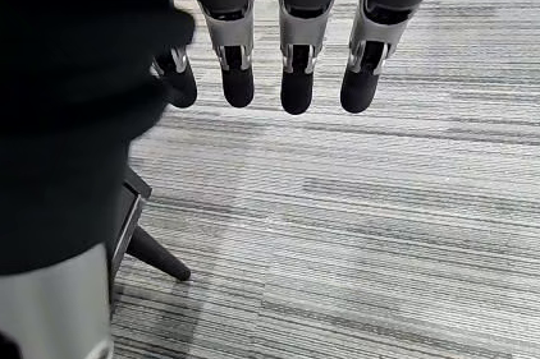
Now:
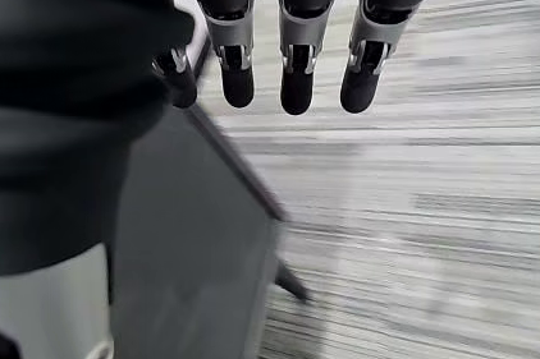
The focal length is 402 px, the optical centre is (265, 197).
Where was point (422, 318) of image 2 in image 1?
[293, 298]
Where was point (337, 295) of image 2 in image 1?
[216, 275]
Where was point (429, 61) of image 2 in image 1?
[335, 48]
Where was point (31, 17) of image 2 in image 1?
on the gripper
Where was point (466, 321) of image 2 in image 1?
[332, 301]
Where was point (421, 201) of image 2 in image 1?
[310, 184]
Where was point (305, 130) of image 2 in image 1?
[209, 106]
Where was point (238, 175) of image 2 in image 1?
hidden
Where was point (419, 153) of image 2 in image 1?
[313, 138]
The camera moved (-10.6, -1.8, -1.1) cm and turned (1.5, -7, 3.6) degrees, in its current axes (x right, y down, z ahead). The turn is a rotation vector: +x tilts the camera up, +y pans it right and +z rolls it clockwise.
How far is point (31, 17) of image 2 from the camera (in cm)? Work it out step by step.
Same point in image 1: it moves with the camera, so can't triangulate
Depth ≈ 5.1 cm
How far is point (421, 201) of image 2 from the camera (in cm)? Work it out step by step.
Same point in image 1: (310, 184)
Lens distortion: small
With the camera's turn undone = (310, 184) rotated by (-1.5, 7, -3.6) degrees = (360, 190)
Disparity in x = 360 − 421 = -61 px
Pixels from centre = 360 − 265 = 95 px
Depth = (focal length × move right − pixels from centre × move ahead) ÷ disparity = (402 × (-10.6) − 95 × (-1.1)) ÷ (-61) = (-4261.2 − (-104.5)) ÷ (-61) = -4156.7 ÷ (-61) = 68.1 cm
